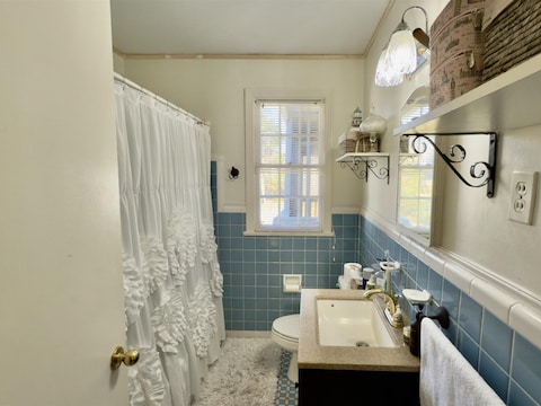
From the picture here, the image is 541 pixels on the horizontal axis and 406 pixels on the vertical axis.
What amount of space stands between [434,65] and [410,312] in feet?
3.33

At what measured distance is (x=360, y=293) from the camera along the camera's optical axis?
1.67 metres

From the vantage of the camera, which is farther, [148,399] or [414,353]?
[148,399]

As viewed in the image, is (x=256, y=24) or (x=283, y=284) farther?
(x=283, y=284)

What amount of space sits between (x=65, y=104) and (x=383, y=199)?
62.5 inches

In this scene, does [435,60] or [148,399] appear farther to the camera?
[148,399]

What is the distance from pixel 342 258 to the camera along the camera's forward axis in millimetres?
2563

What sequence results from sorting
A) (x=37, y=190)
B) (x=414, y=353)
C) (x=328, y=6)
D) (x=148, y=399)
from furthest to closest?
(x=328, y=6)
(x=148, y=399)
(x=414, y=353)
(x=37, y=190)

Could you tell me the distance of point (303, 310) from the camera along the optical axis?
1503 millimetres

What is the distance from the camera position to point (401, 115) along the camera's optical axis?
1454 millimetres

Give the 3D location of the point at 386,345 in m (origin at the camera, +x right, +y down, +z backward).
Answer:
(0.49, 0.60, -1.27)

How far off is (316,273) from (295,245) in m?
0.30

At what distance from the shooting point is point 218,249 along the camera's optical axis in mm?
2678

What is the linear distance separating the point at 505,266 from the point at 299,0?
67.2 inches

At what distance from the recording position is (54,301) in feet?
2.10

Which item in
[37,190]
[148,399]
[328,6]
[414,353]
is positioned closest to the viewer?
[37,190]

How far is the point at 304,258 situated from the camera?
2.59 m

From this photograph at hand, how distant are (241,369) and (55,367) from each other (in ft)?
6.16

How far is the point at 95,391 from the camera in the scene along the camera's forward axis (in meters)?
0.77

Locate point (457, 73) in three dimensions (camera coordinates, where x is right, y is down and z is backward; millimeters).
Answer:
(372, -257, -583)

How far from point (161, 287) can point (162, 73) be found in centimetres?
183

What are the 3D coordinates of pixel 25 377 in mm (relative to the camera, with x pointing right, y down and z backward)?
(-419, 300, -576)

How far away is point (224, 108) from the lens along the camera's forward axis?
2.59 metres
